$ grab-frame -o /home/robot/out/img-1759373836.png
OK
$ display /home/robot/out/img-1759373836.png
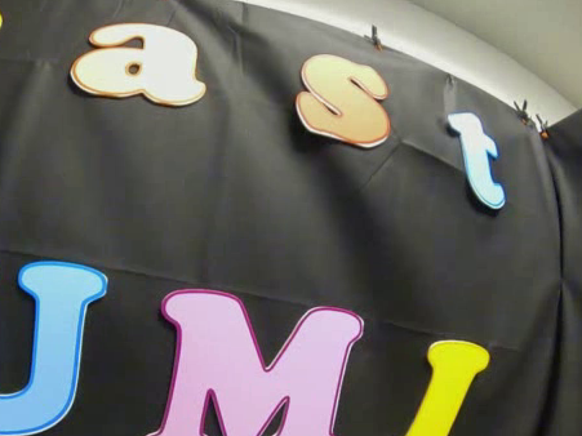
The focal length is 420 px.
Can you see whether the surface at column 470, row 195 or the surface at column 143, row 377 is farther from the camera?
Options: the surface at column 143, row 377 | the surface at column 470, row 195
the surface at column 470, row 195
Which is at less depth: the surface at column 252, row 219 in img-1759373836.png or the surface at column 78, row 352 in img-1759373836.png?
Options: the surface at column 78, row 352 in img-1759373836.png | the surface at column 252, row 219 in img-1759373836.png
the surface at column 78, row 352 in img-1759373836.png
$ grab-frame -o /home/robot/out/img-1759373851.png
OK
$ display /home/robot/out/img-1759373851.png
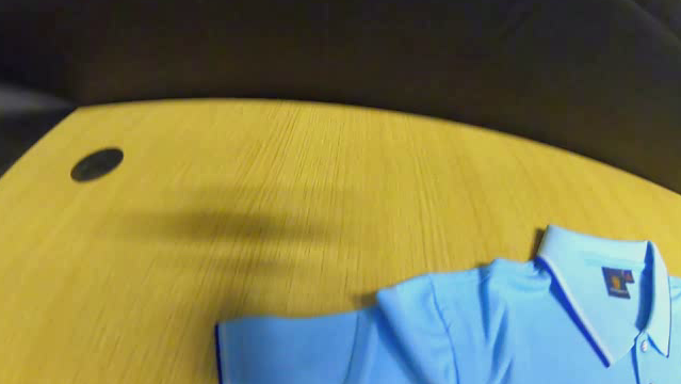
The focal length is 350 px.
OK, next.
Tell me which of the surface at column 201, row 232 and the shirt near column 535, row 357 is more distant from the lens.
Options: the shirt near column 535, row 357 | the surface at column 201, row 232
the surface at column 201, row 232
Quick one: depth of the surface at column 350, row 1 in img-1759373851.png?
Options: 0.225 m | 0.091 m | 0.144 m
0.225 m
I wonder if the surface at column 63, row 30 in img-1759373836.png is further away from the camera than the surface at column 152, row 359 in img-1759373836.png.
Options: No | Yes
Yes
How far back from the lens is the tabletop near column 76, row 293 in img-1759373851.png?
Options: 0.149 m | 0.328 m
0.149 m
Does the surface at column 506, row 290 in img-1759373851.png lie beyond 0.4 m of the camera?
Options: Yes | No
No
